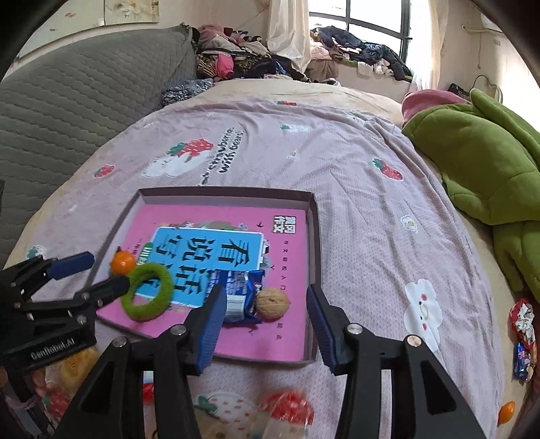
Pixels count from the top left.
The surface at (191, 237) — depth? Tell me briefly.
27.9cm from the camera.
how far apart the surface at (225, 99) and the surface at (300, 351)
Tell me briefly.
96.9cm
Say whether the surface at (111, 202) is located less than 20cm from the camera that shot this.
No.
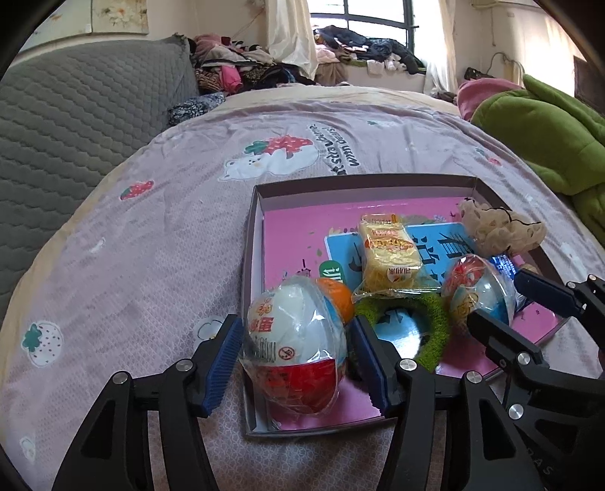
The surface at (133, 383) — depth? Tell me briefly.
6.0cm from the camera.
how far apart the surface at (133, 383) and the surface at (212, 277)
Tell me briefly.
13.4cm
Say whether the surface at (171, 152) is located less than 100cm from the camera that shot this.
Yes.
